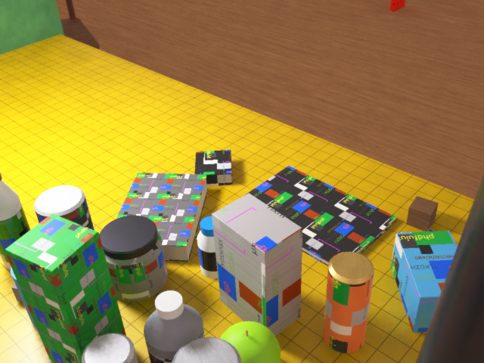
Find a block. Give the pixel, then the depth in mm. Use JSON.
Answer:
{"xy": [422, 213], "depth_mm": 850}

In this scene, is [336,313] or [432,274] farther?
[432,274]

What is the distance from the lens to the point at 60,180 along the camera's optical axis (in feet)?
3.37

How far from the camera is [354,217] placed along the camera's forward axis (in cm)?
88.5

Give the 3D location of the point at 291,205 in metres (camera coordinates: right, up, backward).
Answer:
(0.085, -0.041, -0.918)

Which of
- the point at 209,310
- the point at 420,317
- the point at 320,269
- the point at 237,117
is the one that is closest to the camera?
the point at 420,317

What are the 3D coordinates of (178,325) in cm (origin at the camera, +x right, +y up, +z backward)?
(-7.0, -15.7, -58.4)

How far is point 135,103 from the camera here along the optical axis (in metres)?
1.27

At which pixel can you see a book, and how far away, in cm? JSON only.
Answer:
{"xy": [324, 214], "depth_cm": 89.5}

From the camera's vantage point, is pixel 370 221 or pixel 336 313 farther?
pixel 370 221

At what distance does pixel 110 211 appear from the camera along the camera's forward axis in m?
0.94

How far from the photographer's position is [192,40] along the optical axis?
3.44m

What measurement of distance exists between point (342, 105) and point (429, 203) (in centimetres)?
184.0

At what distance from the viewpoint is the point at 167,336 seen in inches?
22.93

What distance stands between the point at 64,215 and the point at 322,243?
0.39 m

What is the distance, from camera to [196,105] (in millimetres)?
1250

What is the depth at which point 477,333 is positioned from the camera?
0.26 m

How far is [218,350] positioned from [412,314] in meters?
0.28

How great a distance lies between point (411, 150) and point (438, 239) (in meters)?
1.62
